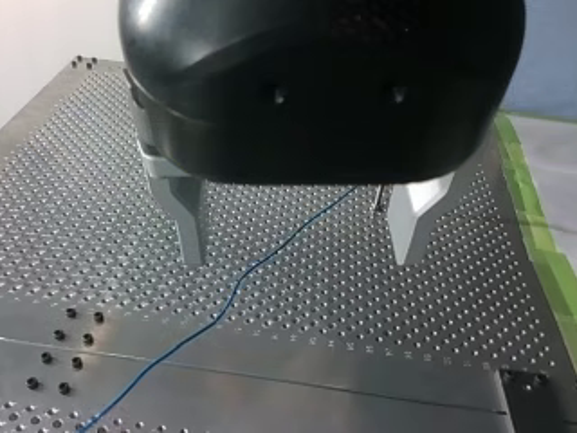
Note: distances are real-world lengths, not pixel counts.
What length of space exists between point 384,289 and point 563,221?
33.1 cm

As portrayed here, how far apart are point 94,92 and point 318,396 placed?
71.9 cm

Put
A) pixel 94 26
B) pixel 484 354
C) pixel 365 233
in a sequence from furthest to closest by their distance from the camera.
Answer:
pixel 94 26 → pixel 365 233 → pixel 484 354

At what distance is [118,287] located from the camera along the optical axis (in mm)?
606

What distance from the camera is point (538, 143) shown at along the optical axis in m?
0.992

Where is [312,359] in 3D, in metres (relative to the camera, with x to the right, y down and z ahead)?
(0.025, 0.146, 0.555)

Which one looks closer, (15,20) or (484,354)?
(484,354)

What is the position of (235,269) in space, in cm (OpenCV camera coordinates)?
(-6.4, 6.4, 65.0)

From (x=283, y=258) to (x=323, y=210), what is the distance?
0.122m

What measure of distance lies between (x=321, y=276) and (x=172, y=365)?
0.697ft

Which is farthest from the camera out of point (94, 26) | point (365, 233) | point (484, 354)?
point (94, 26)

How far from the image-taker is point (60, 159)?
0.803 meters

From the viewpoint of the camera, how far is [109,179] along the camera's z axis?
2.542ft

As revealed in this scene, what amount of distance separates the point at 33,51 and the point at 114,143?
0.941 m

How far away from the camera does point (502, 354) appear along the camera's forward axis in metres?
0.589

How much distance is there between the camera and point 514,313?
64.1cm

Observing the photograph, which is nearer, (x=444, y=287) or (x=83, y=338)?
(x=83, y=338)

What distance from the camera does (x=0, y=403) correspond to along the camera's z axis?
476mm

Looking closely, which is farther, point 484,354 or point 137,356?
point 484,354

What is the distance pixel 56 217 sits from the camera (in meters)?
0.694

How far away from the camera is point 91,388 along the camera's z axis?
0.500 metres

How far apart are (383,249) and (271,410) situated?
283 millimetres

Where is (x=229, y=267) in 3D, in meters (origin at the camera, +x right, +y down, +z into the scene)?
(-0.070, 0.062, 0.653)
